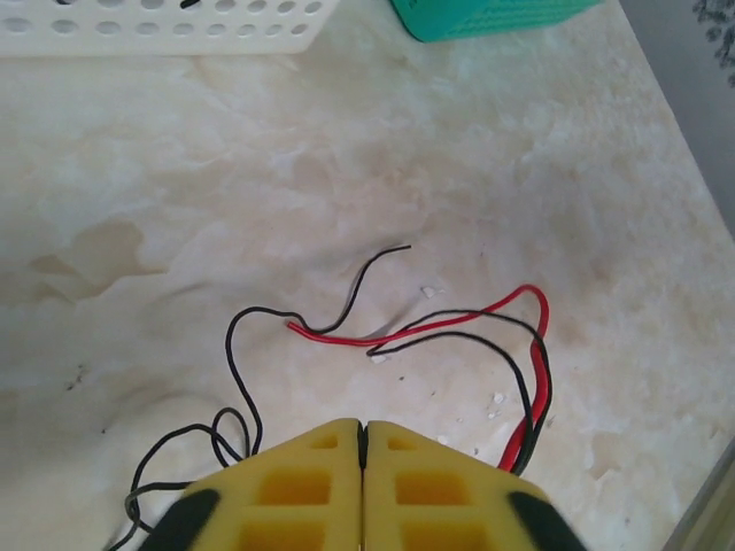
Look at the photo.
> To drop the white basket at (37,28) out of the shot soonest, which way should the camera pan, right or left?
Right
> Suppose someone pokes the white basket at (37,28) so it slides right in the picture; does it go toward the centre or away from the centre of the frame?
Toward the centre
